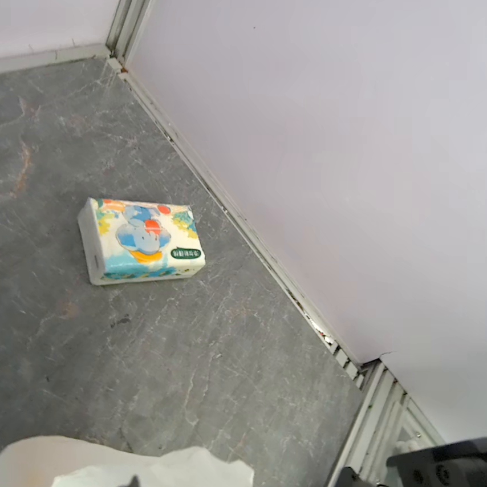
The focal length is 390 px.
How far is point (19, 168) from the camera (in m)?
0.483
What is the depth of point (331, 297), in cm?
70.0
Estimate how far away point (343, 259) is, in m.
0.654
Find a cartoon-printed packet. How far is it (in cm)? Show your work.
Pixel: (140, 239)
Edge pixels: (83, 242), (196, 232)
Span in the image = √((196 − 83)² + (242 − 232)²) = 113 px
Physical span ≈ 14.2 cm
Distance = focal length × physical span ÷ span in the image = 390 × 14.2 ÷ 113 = 49.0 cm
